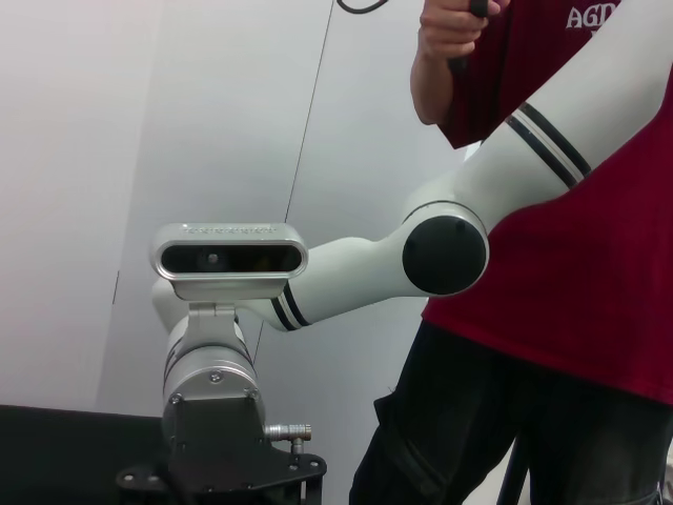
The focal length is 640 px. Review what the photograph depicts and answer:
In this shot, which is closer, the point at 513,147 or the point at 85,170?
the point at 513,147

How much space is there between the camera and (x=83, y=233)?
2.369 feet

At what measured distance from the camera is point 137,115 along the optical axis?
71.6 cm

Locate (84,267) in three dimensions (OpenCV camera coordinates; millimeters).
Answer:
(-278, 14, 732)

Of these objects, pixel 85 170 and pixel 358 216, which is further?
pixel 358 216

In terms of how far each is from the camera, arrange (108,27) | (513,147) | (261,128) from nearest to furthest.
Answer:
(513,147) < (108,27) < (261,128)

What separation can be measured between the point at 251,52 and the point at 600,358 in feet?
1.898

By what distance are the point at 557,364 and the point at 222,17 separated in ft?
1.959

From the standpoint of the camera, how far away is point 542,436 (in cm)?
85.0

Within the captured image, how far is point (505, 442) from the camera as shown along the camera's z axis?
0.885 meters

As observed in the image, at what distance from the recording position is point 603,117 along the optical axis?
1.608 feet

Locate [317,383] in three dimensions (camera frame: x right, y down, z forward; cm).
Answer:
(-2.0, 21.0, 104.7)

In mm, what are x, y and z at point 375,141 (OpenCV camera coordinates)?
(71, -174, 977)

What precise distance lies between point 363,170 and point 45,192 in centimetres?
46.1

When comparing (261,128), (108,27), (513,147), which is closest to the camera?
(513,147)

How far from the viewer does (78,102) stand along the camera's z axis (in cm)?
68.7

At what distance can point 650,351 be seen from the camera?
743 millimetres

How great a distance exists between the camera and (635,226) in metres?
0.711

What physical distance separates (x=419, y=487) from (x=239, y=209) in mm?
456

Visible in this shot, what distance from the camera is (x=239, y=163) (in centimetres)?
87.3

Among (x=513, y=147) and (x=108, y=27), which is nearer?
(x=513, y=147)

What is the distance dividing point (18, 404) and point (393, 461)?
48.9 cm

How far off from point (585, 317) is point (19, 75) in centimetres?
67.6
